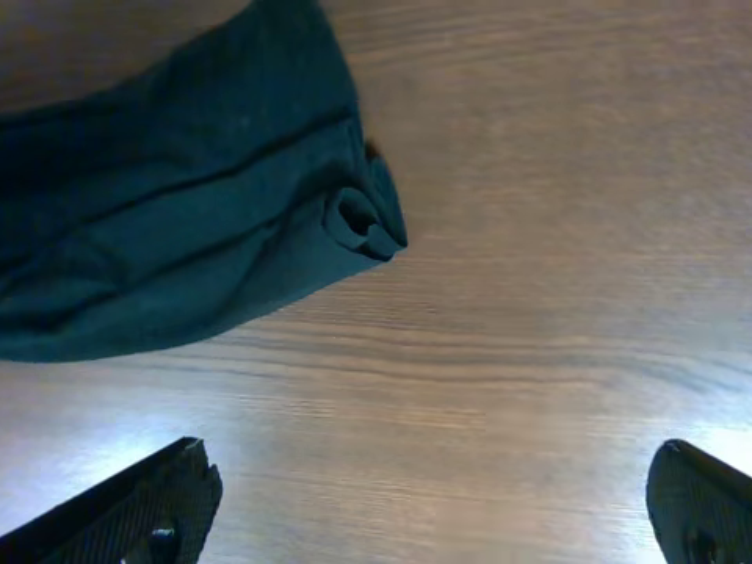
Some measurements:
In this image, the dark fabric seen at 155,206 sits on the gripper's left.
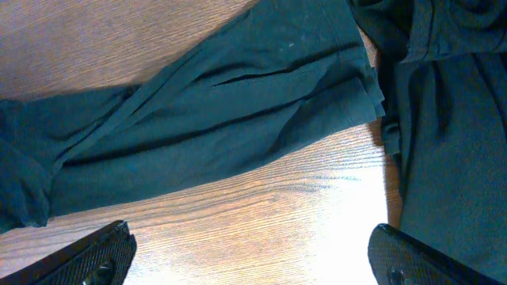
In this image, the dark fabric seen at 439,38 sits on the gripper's right.
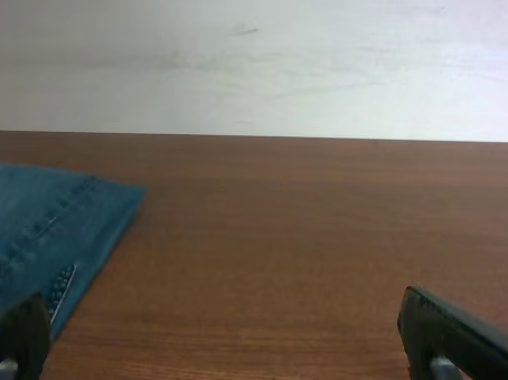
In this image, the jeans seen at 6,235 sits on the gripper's left.
